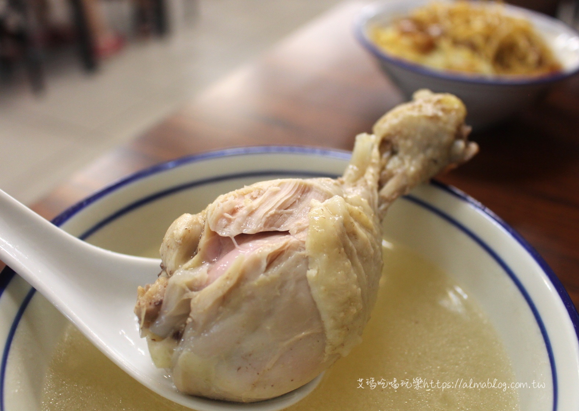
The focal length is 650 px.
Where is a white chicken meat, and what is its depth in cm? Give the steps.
Pixel: (290, 262)
Edge pixels: (172, 371), (463, 107)
Size in pixels = sqrt((463 - 172)^2 + (371 - 107)^2) = 393 px
True size ≈ 11.5 cm
Distance from the camera = focal length * true size / size in pixels = 650 * 11.5 / 393 = 19.0 cm
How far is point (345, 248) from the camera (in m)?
0.19
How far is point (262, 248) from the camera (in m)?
0.19
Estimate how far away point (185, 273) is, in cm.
19.0
